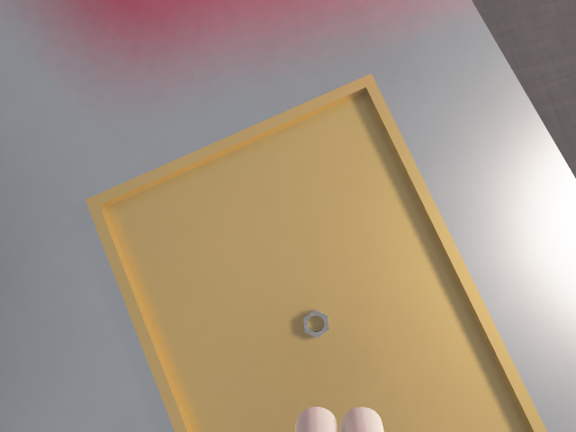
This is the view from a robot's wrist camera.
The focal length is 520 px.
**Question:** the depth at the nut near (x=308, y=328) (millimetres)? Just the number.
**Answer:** 276

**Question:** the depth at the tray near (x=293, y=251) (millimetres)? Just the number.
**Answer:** 289

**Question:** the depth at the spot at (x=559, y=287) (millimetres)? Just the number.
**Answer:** 278

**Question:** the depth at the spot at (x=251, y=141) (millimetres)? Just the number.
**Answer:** 297

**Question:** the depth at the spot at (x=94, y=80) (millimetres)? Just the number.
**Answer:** 315

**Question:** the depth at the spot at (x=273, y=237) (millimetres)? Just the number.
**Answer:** 291

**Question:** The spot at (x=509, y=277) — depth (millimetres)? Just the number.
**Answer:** 281

